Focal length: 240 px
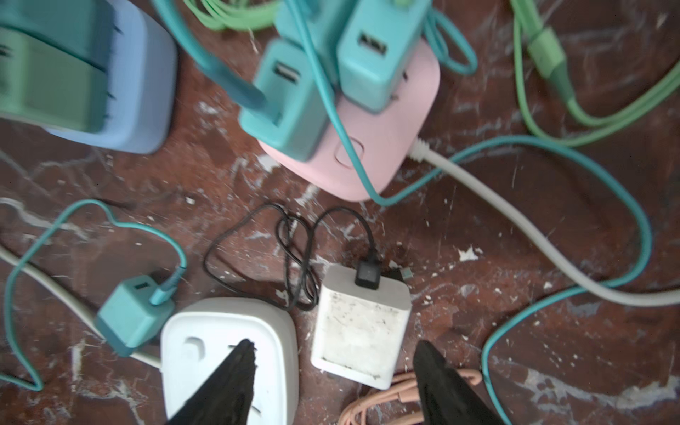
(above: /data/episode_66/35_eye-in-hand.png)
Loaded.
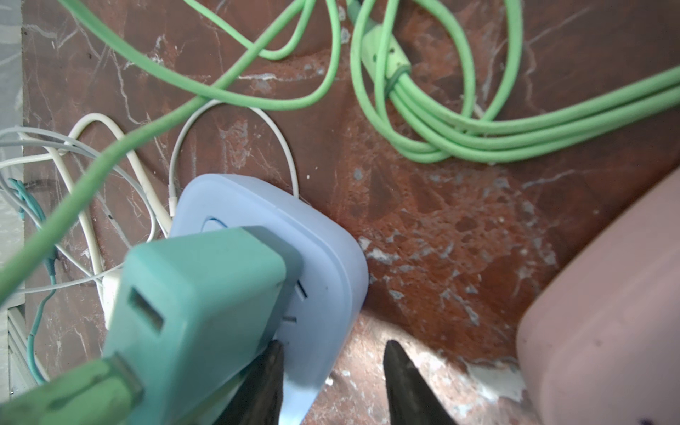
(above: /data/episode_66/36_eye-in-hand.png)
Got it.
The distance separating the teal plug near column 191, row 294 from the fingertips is 62 mm.
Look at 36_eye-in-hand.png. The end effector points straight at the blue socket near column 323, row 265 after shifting 2 mm left and 34 mm up.
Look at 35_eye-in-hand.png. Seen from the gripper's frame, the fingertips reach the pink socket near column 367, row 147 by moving 24 mm right, 56 mm up and 83 mm forward.
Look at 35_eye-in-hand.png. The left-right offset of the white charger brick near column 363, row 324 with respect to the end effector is 21 mm right.
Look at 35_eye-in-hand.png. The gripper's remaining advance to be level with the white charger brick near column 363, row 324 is 39 mm.
